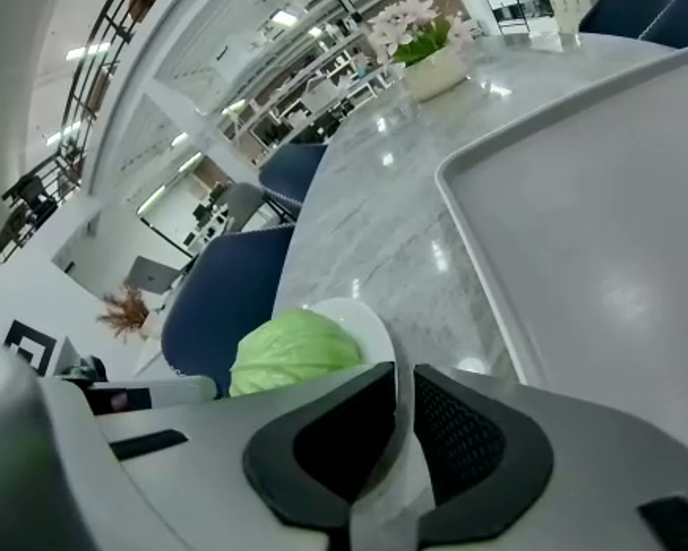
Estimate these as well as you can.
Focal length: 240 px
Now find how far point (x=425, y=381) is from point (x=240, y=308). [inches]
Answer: ~16.1 inches
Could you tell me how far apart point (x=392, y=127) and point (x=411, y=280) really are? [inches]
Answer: ~15.3 inches
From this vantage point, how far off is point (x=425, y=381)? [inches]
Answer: ~3.5 inches
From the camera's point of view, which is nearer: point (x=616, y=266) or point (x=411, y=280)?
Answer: point (x=616, y=266)
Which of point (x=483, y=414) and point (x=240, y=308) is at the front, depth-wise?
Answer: point (x=483, y=414)
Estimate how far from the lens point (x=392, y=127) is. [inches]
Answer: ~16.5 inches
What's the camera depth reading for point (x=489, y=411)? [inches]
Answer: ~2.4 inches
